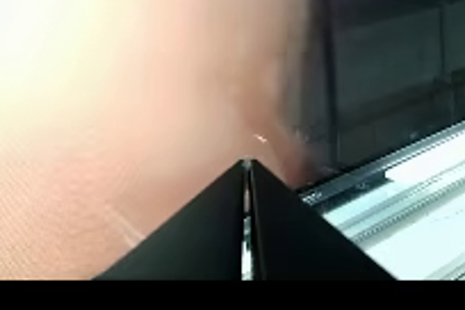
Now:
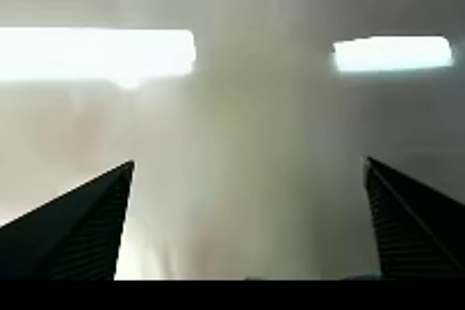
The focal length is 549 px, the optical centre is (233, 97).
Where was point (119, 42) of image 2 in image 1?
out of view
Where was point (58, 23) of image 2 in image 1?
out of view
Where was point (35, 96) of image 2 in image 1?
out of view
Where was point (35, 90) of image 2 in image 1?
out of view
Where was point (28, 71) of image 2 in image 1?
out of view
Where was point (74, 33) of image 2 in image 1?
out of view
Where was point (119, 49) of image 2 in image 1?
out of view
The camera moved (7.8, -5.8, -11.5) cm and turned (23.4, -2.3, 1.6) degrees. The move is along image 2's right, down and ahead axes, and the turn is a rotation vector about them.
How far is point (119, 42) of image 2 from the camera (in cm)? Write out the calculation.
Match in image 1: out of view, so can't triangulate
Estimated depth ~ 46.7 cm
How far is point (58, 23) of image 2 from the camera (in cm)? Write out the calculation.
Match in image 1: out of view, so can't triangulate
Estimated depth ~ 45.5 cm
